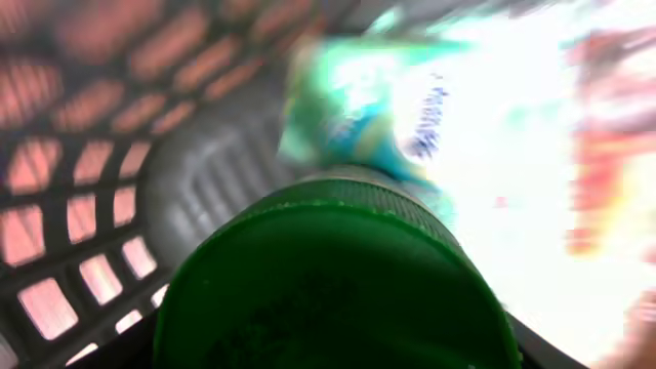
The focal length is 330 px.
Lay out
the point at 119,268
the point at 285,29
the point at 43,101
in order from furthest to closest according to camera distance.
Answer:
the point at 119,268 → the point at 285,29 → the point at 43,101

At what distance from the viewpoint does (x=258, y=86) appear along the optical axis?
0.158 m

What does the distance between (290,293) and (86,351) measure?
119 millimetres

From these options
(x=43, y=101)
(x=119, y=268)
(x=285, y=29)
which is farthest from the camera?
(x=119, y=268)

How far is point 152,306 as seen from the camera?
6.28 inches

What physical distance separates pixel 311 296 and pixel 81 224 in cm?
12.9

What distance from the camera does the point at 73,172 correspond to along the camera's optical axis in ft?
0.421

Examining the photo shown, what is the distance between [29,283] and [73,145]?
52 millimetres

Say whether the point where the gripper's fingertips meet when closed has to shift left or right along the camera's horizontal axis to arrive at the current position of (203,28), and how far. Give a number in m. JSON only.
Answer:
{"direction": "left", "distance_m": 0.038}

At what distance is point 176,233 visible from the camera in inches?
7.22

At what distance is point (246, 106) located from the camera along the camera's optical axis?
0.542ft

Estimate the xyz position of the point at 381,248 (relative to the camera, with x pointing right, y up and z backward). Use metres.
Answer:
(0.009, -0.011, -0.060)

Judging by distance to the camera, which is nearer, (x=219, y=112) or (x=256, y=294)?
(x=256, y=294)

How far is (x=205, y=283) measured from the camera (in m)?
0.061

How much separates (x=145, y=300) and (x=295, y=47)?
137 millimetres

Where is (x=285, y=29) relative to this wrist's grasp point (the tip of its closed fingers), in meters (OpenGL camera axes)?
(-0.016, 0.093, -0.031)

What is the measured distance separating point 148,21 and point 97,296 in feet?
0.383

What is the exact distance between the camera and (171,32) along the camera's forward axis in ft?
0.314

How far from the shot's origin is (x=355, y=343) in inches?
2.38

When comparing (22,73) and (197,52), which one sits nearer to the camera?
(22,73)

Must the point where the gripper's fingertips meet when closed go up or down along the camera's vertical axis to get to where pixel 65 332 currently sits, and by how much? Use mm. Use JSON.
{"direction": "down", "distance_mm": 22}

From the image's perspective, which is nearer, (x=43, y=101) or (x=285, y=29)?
(x=43, y=101)

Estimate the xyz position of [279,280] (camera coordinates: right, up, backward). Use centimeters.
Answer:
(-0.9, -1.7, -6.0)

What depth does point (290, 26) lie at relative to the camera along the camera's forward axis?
0.416ft

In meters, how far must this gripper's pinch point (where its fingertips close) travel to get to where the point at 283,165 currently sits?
0.094

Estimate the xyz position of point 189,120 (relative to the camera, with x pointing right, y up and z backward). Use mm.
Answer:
(-68, 31, -160)

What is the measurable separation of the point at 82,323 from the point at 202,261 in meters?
0.109
